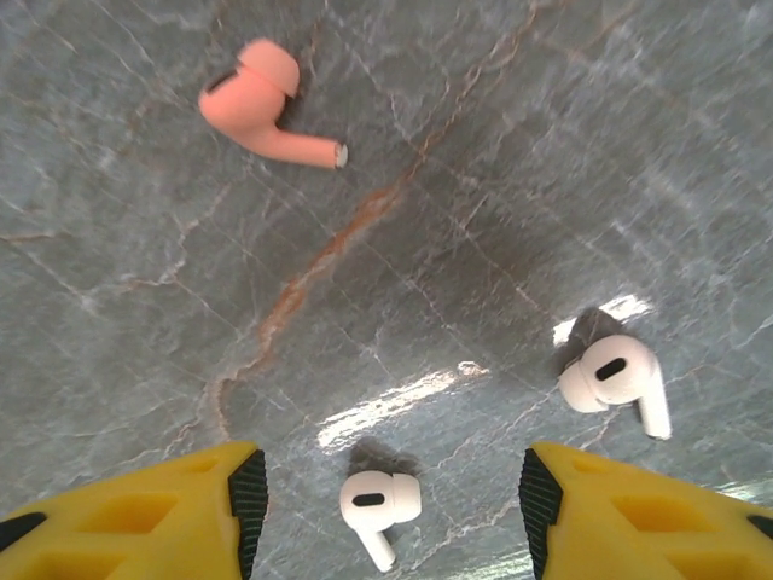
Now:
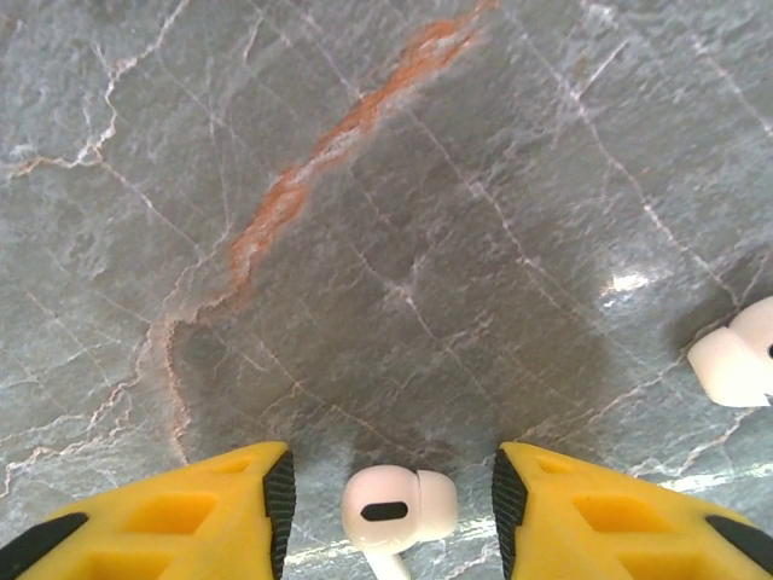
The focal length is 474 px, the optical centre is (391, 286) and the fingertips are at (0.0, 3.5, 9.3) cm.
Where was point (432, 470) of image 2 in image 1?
[403, 473]
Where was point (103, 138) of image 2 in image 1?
[177, 267]
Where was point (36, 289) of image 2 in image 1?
[131, 363]
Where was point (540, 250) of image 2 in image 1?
[455, 319]
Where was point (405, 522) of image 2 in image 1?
[383, 508]
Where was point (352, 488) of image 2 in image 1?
[346, 487]
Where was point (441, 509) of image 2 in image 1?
[409, 499]
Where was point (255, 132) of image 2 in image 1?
[271, 258]
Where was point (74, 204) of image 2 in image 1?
[158, 308]
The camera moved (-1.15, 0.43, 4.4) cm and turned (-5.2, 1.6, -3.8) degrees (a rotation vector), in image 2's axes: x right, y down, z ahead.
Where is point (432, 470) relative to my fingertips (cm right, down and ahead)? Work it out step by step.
In image 1: (403, 473)
Lens distortion: small
Corrected for the turn = (403, 473) rotated by (5.2, -1.6, 3.8) degrees = (379, 425)
Parallax in x = 379 - 432 = -53 px
Pixels from centre = 379 - 391 = -12 px
Depth = (focal length × move right - pixels from centre × move ahead) / parallax = (474 × (-1.15) - (-12) × 4.4) / (-53) = (-545.1 - (-52.8)) / (-53) = -492.3 / (-53) = 9.3 cm
Right of the camera = (x - centre x) × depth / focal length = (432 - 391) × 9.3 / 474 = 0.8 cm
Down from the camera = (y - centre y) × depth / focal length = (470 - 286) × 9.3 / 474 = 3.6 cm
From the fingertips = (right, down, depth) - fingertips = (0.8, 3.6, 9.3) - (0.0, 3.5, 9.3) = (0.8, 0.1, 0.0) cm
Between the fingers? yes
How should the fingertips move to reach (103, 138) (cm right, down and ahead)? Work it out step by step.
In image 1: (177, 267)
Lens distortion: small
Corrected for the turn = (177, 267) rotated by (5.2, -1.6, 3.8) degrees = (162, 208)
Parallax in y = 208 - 138 = 70 px
Pixels from centre = 208 - 286 = -78 px
Depth = (focal length × move down - pixels from centre × move ahead) / parallax = (474 × 0.43 - (-78) × 4.4) / 70 = (203.82 - (-343.2)) / 70 = 547.02 / 70 = 7.8 cm
Right of the camera = (x - centre x) × depth / focal length = (103 - 391) × 7.8 / 474 = -4.7 cm
Down from the camera = (y - centre y) × depth / focal length = (138 - 286) × 7.8 / 474 = -2.4 cm
From the fingertips = (right, down, depth) - fingertips = (-4.7, -2.4, 7.8) - (0.0, 3.5, 9.3) = (-4.7, -5.9, -1.5) cm
Between the fingers? no
